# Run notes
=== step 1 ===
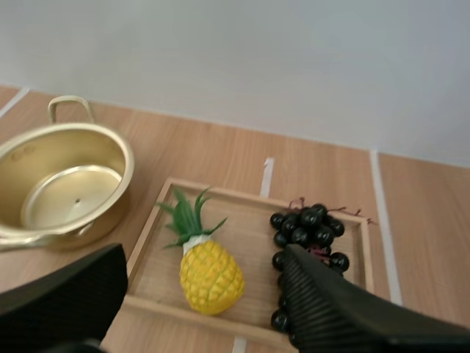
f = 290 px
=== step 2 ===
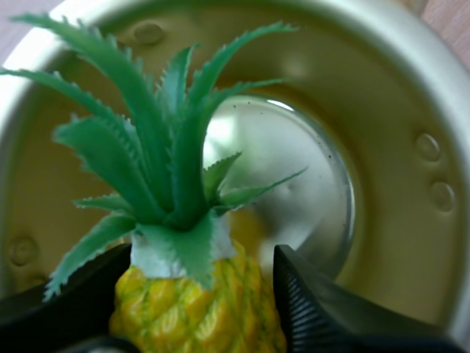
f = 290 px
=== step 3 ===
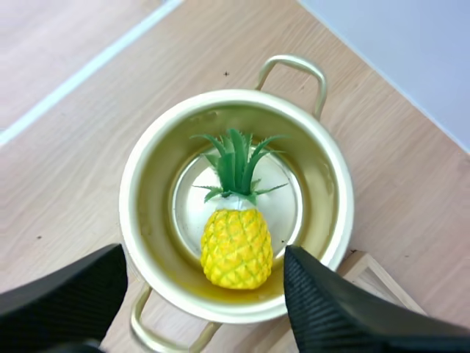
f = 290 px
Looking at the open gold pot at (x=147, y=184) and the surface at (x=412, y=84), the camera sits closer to the open gold pot at (x=147, y=184).
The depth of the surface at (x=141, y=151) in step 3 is 20.8cm.
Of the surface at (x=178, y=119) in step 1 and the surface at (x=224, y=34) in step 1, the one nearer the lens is the surface at (x=224, y=34) in step 1.
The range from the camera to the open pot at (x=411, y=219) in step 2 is 10.2cm.
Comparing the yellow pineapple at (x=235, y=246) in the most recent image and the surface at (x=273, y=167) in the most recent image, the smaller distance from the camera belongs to the yellow pineapple at (x=235, y=246) in the most recent image.
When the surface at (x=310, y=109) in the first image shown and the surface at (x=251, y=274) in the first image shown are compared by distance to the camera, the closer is the surface at (x=251, y=274) in the first image shown.
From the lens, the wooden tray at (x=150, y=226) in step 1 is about 33.1cm away.
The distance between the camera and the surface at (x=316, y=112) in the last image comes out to 27.3cm.
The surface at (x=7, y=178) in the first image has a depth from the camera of 33.2cm.
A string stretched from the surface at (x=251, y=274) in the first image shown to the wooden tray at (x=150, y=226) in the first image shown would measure 12.8cm.
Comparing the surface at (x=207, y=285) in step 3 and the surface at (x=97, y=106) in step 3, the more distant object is the surface at (x=97, y=106) in step 3.
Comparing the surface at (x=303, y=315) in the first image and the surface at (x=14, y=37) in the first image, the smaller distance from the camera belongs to the surface at (x=303, y=315) in the first image.
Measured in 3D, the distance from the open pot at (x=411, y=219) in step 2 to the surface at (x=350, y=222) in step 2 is 3.9cm.
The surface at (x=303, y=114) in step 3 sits 20.8cm from the camera.
